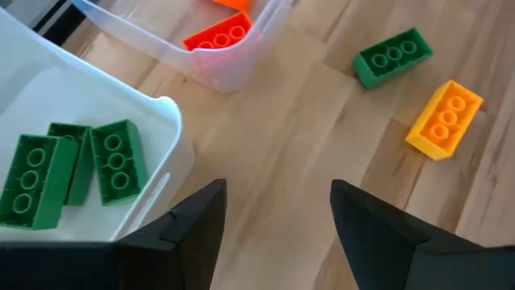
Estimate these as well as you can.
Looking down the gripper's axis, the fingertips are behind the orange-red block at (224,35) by 6.3 inches.
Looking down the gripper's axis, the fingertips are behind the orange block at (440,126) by 4.6 inches.
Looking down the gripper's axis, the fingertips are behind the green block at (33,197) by 2.4 inches.
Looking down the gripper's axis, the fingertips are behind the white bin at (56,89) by 6.0 inches.
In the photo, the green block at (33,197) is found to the left of the gripper.
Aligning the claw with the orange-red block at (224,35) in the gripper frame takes 1.7 inches left and 2.8 inches up.
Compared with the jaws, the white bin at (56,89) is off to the left.
